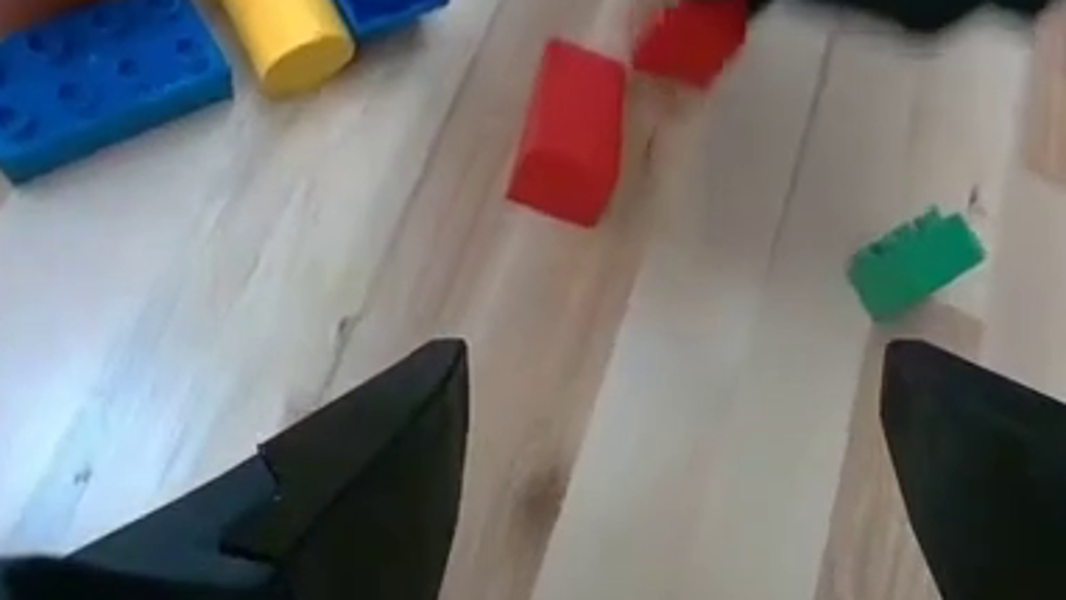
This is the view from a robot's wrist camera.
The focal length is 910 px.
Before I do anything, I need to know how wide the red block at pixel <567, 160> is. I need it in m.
Probably around 0.031 meters.
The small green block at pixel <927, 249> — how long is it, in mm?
My estimate is 42 millimeters.
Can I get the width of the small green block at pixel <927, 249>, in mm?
It measures about 24 millimeters.
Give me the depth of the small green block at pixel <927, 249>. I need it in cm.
Depth: 30.2 centimeters.
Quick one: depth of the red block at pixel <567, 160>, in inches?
About 10.9 inches from the camera.
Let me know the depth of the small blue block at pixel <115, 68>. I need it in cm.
Close to 24.1 centimeters.
